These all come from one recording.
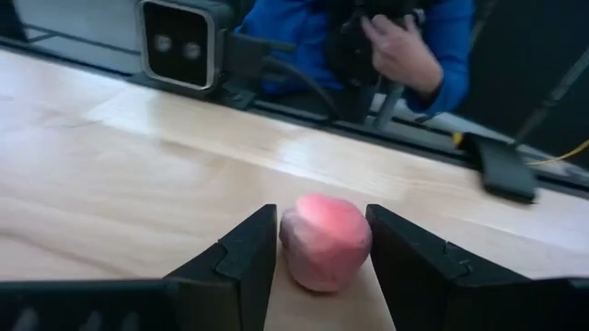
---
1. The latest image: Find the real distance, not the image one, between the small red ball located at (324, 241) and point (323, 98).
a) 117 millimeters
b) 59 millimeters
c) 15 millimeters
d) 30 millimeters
a)
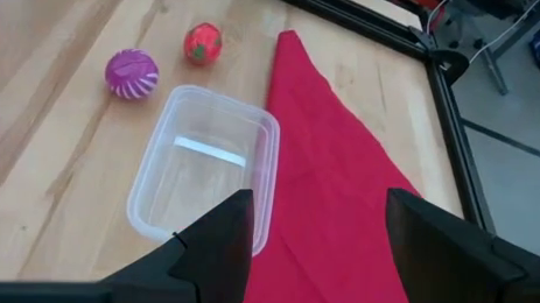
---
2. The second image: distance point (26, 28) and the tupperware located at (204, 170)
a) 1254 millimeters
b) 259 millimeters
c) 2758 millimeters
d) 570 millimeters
b)
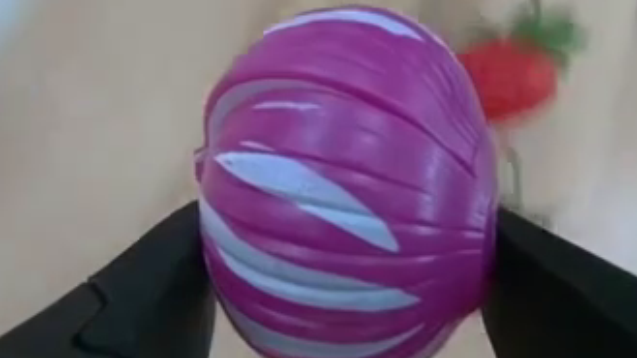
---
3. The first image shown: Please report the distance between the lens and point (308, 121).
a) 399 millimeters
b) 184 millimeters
b)
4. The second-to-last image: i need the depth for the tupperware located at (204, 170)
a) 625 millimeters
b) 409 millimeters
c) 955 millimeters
b)
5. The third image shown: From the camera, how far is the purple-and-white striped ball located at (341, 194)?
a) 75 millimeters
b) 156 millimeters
a)
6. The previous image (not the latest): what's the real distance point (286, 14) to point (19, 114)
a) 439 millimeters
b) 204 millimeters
a)
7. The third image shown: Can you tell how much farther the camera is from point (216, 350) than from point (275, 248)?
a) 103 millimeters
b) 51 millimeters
a)
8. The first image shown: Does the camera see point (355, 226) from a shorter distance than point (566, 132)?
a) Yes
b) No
a)
